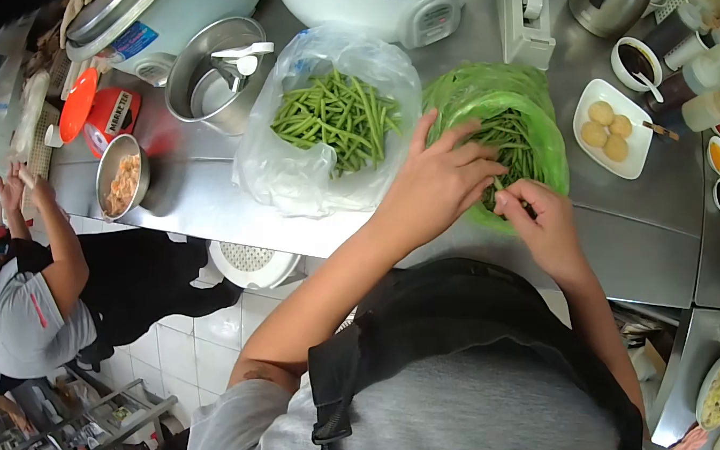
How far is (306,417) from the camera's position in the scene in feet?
0.587

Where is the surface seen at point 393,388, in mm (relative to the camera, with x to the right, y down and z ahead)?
(18, 97, 178)

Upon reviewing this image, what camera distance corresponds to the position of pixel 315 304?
0.307m

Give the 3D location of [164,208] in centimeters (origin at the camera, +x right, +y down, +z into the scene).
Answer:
(-40.4, -4.1, 59.1)

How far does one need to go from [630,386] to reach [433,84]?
47.6 centimetres

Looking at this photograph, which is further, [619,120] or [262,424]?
[619,120]

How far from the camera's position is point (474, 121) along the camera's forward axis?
33.5 cm

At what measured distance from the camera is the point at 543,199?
294mm

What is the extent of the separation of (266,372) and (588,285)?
0.341 meters

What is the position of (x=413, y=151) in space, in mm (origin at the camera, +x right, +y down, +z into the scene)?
(52, -74, 322)

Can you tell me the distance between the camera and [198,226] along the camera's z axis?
23.10 inches

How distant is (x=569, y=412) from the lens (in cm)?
15.5

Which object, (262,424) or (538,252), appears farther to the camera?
(538,252)

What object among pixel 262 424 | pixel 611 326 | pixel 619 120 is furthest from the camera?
pixel 619 120

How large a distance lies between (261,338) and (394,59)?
1.234 ft

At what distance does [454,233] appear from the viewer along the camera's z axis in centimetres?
48.0

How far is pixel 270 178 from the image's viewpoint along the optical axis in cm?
40.0

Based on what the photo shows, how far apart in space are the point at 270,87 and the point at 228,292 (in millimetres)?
1054

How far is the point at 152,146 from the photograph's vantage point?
2.101 feet

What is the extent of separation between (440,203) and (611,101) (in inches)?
15.53

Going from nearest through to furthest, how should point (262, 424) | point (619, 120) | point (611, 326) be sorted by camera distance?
point (262, 424)
point (611, 326)
point (619, 120)

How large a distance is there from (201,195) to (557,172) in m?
0.601
